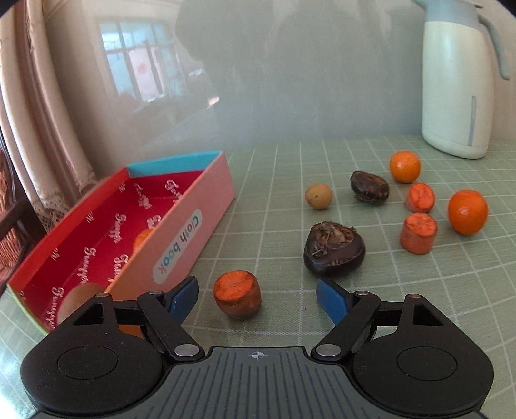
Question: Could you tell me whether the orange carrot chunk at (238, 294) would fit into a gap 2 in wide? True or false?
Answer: true

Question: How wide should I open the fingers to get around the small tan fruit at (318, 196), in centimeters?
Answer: The breadth of the small tan fruit at (318, 196) is about 3 cm.

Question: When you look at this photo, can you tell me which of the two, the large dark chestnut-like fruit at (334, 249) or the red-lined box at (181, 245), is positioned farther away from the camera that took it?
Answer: From the camera's viewpoint, the farther of the large dark chestnut-like fruit at (334, 249) and the red-lined box at (181, 245) is the red-lined box.

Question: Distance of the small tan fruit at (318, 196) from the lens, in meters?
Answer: Seen from the camera, the small tan fruit at (318, 196) lies at a depth of 0.23 m.

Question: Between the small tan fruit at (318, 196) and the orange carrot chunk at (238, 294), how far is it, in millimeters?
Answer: The direct distance between the orange carrot chunk at (238, 294) and the small tan fruit at (318, 196) works out to 129 mm.

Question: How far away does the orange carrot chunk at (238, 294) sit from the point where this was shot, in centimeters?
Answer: Measured from the camera, the orange carrot chunk at (238, 294) is 15 cm away.

